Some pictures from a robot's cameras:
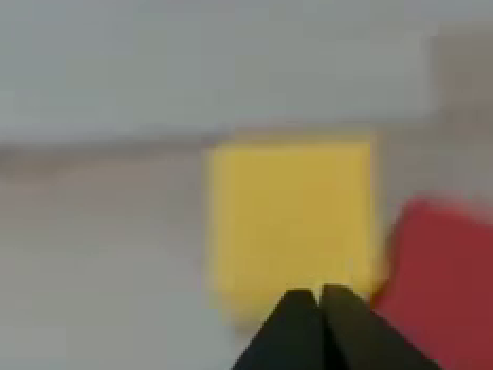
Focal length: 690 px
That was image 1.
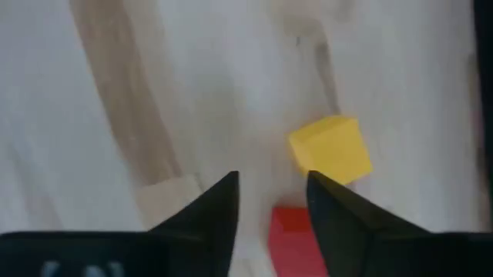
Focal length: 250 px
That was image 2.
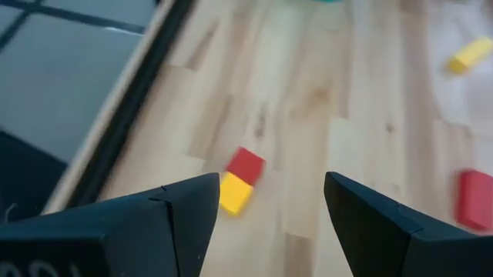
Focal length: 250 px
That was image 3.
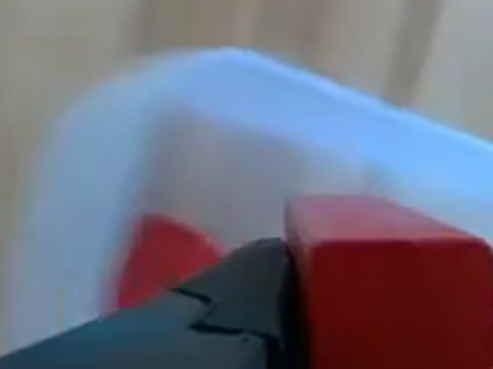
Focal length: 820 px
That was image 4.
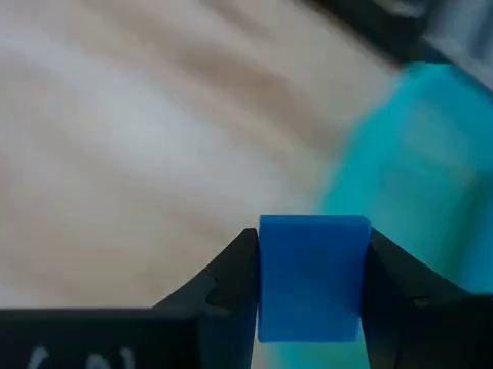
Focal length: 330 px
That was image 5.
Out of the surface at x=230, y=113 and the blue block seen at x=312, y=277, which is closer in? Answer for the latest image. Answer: The blue block seen at x=312, y=277.
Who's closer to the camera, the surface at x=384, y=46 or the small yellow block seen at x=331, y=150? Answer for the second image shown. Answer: The small yellow block seen at x=331, y=150.
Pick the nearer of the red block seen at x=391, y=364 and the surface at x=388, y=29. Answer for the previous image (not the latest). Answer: The red block seen at x=391, y=364.
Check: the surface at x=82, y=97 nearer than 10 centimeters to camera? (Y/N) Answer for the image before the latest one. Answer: N.
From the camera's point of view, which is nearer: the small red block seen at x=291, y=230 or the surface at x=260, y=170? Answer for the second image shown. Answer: The small red block seen at x=291, y=230.
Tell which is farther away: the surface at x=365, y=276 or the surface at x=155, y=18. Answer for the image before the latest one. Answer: The surface at x=155, y=18.
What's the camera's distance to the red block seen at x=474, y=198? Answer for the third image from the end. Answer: 25.9 centimeters.
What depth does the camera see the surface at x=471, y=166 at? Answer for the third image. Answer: 29.0 centimeters.
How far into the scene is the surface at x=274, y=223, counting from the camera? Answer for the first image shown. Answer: 12.9 centimeters.
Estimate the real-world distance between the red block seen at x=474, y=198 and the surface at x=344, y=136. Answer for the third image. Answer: 14.4 centimeters.
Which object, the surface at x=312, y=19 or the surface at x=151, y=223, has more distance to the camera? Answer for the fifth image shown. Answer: The surface at x=312, y=19.
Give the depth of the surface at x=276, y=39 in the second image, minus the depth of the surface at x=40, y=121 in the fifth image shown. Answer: -5.6 centimeters.
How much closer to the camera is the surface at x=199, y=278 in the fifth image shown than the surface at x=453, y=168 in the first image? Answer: 9.1 centimeters.
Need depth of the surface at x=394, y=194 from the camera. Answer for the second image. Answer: 16.8 centimeters.
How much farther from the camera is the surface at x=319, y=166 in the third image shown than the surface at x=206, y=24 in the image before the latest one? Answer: 7.3 centimeters.
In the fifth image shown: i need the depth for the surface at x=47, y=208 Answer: 19.3 centimeters.
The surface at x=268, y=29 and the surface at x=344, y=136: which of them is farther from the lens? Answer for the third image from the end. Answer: The surface at x=268, y=29.
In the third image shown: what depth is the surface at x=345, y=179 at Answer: 9.5 centimeters.
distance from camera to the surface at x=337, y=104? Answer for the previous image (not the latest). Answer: 23.5 centimeters.
